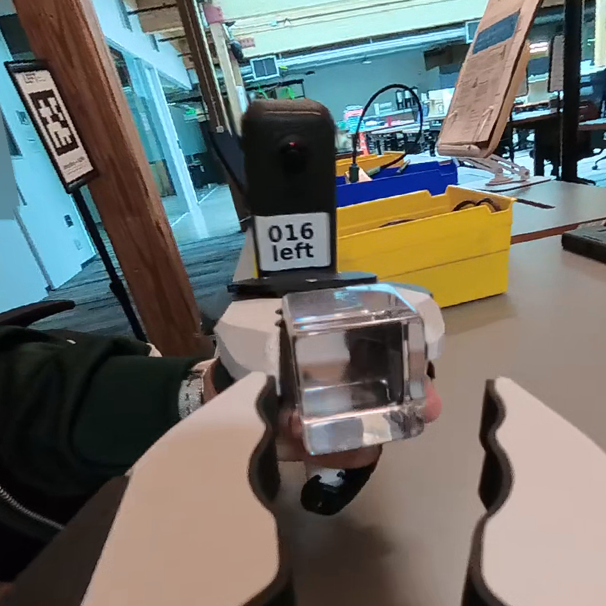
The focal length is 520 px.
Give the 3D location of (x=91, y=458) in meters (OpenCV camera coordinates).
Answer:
(-0.128, 0.102, 0.333)

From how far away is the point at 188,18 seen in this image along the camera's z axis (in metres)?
5.88

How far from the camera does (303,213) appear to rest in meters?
0.29

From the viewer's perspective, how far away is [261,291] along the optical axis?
254 mm

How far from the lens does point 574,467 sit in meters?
0.09

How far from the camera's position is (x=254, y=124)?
10.55 inches

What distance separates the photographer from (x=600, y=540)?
0.224 feet

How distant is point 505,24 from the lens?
126.5 cm

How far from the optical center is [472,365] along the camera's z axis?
0.43 metres

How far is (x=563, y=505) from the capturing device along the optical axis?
0.250 ft
